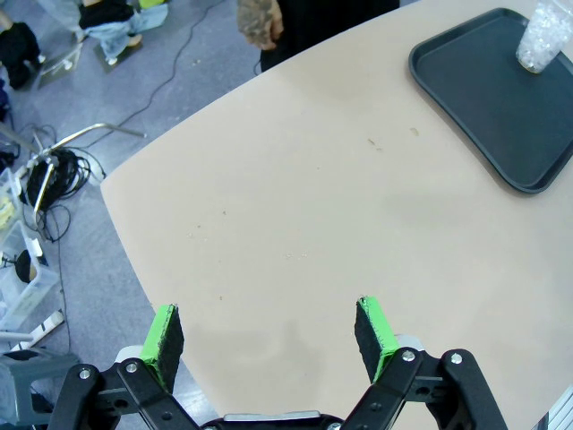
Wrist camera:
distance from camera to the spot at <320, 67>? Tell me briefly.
Around 0.407 m.
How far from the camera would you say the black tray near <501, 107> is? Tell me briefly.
Its depth is about 0.354 m.
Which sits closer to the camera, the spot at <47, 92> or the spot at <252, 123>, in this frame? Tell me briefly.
Closer: the spot at <252, 123>
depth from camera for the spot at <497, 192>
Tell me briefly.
Somewhere near 0.331 m.
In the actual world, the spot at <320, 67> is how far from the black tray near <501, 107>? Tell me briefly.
Looks like 0.261 m.
